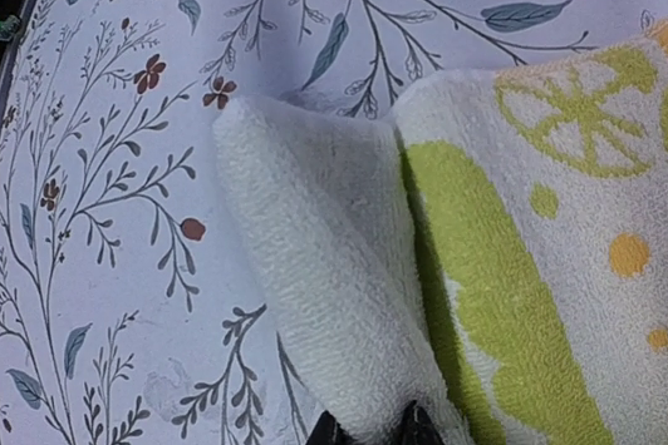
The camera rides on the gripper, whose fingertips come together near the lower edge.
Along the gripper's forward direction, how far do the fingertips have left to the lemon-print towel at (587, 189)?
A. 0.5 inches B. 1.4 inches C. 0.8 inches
B
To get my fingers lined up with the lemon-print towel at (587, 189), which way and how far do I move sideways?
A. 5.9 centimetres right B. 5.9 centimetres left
A
